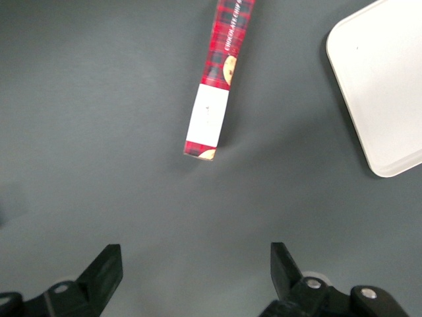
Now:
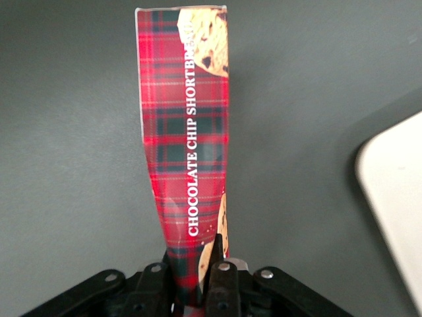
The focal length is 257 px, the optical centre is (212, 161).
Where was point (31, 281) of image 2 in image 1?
[122, 112]
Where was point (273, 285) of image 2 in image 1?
on the gripper
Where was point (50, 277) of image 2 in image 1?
[133, 111]
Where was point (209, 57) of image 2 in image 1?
out of view
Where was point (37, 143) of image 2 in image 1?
[125, 25]
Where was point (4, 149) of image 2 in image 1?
[106, 28]
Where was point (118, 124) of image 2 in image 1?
[174, 14]
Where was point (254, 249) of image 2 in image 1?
[254, 98]
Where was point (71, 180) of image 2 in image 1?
[145, 49]
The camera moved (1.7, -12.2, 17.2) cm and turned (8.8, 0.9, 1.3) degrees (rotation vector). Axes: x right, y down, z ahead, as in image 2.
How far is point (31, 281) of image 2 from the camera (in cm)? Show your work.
Same point in image 1: (122, 112)
Lens distortion: small
Corrected for the turn = (122, 112) rotated by (-8.8, -0.9, -1.3) degrees = (118, 154)
Parallax in y = 154 − 281 = -127 px
Pixels from centre = 154 − 161 = -7 px
Depth = (focal length × move down − pixels from centre × move ahead) ÷ parallax = (257 × (-12.2) − (-7) × 17.2) ÷ (-127) = (-3135.4 − (-120.4)) ÷ (-127) = -3015 ÷ (-127) = 23.7 cm
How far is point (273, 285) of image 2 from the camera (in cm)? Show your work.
Same point in image 1: it moves with the camera, so can't triangulate
Depth by eye ≈ 10.1 cm
